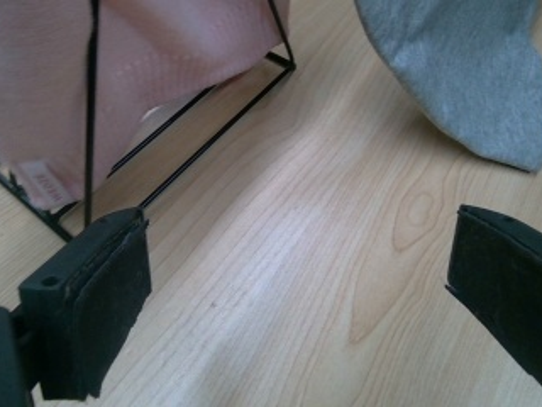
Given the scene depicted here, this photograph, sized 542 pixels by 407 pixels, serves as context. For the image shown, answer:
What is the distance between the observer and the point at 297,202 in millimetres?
213

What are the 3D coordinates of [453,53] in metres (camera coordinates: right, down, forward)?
(0.111, -0.092, 0.227)

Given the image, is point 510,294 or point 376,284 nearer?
point 510,294

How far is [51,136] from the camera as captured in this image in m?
0.143

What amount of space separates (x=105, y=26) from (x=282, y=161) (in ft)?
0.392

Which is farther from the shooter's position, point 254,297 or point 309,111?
point 309,111

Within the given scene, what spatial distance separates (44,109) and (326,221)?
0.144 metres

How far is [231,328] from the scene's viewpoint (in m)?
0.175

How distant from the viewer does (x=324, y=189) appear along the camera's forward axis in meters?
0.219

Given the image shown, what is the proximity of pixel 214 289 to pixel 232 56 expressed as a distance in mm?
131

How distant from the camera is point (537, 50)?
0.970ft

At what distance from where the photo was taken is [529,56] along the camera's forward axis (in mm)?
275

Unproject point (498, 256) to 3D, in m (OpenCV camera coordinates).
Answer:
(0.050, 0.012, 0.082)

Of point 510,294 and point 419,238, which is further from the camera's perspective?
point 419,238

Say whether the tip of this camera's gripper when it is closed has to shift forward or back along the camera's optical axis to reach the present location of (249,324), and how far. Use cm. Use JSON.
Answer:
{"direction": "forward", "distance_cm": 6.3}

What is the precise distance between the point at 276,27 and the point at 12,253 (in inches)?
7.89

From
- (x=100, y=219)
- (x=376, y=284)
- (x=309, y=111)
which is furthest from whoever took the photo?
(x=309, y=111)

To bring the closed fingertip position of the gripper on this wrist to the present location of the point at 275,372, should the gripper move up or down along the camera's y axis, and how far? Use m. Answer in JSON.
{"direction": "down", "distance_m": 0.069}

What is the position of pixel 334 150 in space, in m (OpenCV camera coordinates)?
(0.040, -0.034, 0.234)

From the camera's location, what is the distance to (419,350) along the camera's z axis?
0.174m

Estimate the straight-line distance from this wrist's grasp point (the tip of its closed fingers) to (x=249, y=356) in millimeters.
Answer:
86

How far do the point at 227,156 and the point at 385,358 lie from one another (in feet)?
0.461

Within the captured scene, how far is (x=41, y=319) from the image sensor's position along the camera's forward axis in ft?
0.202

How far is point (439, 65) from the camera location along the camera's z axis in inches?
8.55

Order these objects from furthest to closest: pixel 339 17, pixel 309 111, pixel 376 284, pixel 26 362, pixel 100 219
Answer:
1. pixel 339 17
2. pixel 309 111
3. pixel 376 284
4. pixel 100 219
5. pixel 26 362

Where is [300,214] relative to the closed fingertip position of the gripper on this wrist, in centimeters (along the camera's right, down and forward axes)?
(1.1, -0.1, 9.5)

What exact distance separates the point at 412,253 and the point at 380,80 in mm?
135
